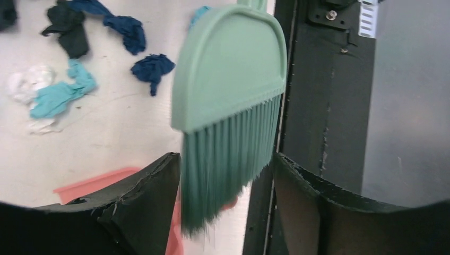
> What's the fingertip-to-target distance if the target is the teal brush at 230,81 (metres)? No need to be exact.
0.05
